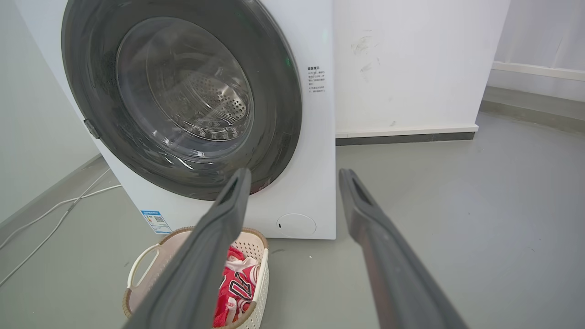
Q: How much distance separates the camera from the spot at pixel [277, 195]?
A: About 583mm
Q: Compute the depth of the spot at pixel [59, 236] in camera coordinates.
A: About 860mm
Q: depth of the spot at pixel [377, 19]
A: About 829mm
Q: Is it the case that the spot at pixel [89, 289] lies farther from the camera than the spot at pixel [534, 285]? Write 1 for yes and 0 for no.
A: 1
Q: what's the real distance the spot at pixel [59, 236] to the spot at pixel [277, 195]
A: About 948mm
Q: Does the camera see the spot at pixel [299, 78] from a shorter distance than the spot at pixel [492, 162]? Write 1 for yes and 0 for no.
A: 1
